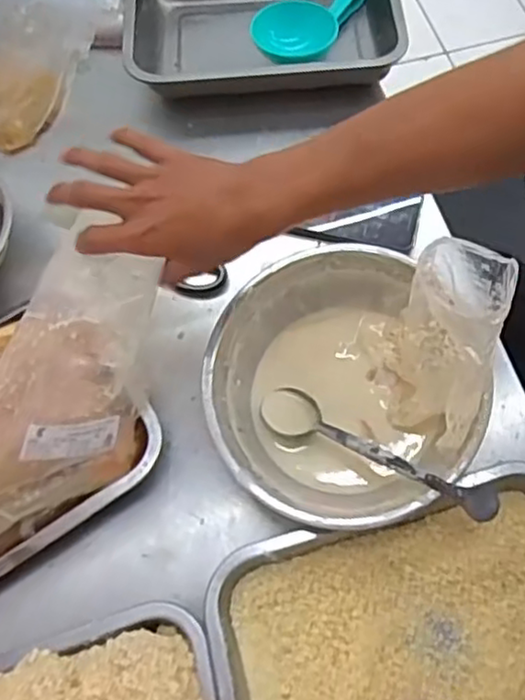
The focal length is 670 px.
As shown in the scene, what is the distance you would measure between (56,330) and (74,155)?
0.132 m

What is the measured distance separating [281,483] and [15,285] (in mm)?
356

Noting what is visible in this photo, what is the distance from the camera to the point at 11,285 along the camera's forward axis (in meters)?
0.725

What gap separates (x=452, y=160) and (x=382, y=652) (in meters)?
0.383

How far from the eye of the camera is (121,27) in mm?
752

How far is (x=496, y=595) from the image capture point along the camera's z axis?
0.554m

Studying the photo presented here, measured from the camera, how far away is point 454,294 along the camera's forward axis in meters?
0.523

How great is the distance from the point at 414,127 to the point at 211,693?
0.410 metres

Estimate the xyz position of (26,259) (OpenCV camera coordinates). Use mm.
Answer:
(-237, -103, 729)

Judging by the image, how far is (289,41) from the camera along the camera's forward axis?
0.707 meters

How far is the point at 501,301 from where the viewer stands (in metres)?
0.520

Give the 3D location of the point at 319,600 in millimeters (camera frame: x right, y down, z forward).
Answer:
(51, 188, 567)

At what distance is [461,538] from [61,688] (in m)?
0.302

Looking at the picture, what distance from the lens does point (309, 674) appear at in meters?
0.553

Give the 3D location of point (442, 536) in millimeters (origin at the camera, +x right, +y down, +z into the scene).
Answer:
(152, 147, 569)

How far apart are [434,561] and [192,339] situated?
0.290 meters

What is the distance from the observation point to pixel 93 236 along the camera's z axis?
0.504 metres

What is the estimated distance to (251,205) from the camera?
1.448ft
